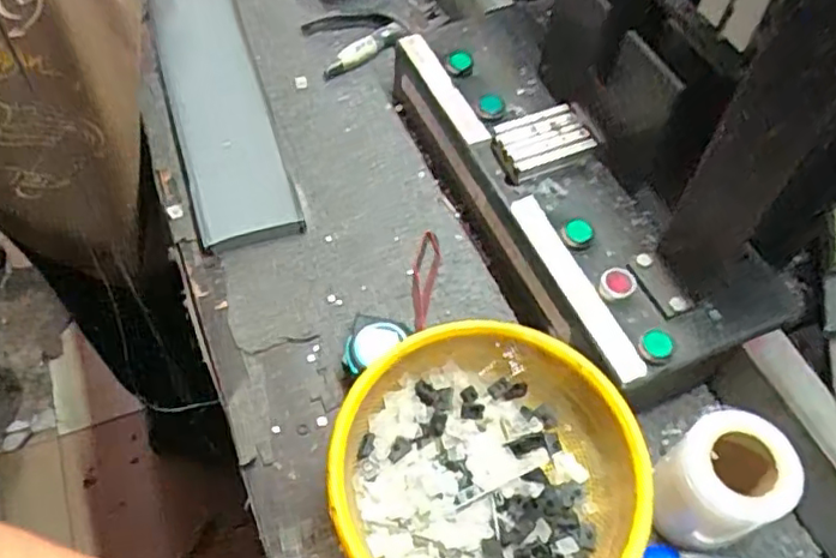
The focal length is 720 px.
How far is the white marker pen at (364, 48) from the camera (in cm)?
84.8
